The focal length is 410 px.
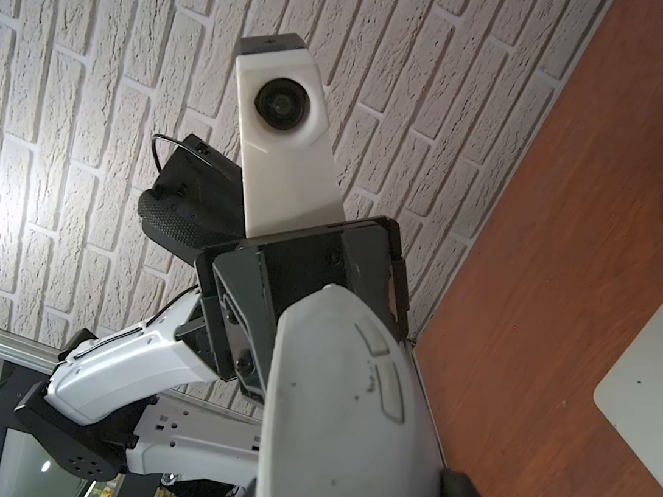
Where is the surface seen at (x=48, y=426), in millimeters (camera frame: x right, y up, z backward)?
(-267, -160, -403)

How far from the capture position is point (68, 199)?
0.68 m

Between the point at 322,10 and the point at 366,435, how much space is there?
613 mm

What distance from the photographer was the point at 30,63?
0.62 m

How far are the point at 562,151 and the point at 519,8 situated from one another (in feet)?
0.78

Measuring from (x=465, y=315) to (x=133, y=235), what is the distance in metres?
0.54

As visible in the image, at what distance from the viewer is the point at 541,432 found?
0.35m

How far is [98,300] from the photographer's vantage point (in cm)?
73.3

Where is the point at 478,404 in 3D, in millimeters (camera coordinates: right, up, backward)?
(171, -168, -454)

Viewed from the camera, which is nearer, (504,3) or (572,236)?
(572,236)

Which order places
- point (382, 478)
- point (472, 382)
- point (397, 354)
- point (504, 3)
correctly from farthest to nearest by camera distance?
point (504, 3), point (472, 382), point (397, 354), point (382, 478)

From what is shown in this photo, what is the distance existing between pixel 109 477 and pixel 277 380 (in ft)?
1.45

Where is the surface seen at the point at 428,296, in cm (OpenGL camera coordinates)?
(17.5, -8.1, -71.6)

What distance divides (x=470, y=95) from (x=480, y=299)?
11.53 inches

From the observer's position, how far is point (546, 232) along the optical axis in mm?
449

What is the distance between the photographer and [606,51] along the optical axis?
0.46 m

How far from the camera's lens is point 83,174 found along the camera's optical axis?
665mm

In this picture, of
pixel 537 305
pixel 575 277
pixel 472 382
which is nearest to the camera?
pixel 575 277

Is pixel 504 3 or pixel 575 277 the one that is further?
pixel 504 3

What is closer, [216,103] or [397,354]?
[397,354]

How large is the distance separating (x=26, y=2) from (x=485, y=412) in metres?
0.77

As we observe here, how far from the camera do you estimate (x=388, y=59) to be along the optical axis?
0.61m

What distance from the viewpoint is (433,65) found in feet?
1.99
